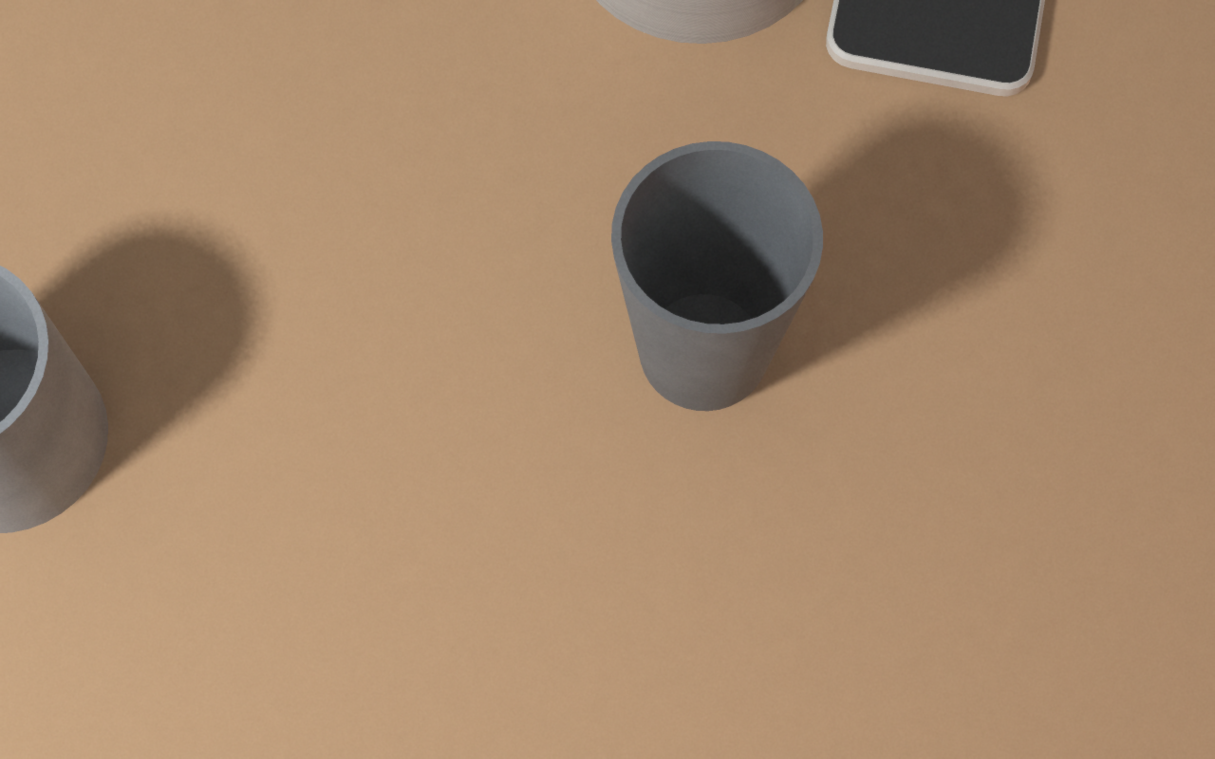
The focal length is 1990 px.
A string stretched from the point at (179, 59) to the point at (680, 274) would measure 8 inches.
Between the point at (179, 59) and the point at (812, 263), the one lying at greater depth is the point at (179, 59).
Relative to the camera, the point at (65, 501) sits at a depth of 27 inches.
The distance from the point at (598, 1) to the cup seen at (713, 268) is 5 inches.
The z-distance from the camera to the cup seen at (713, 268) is 27 inches.
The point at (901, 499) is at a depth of 27 inches.
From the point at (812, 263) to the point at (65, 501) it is 11 inches.
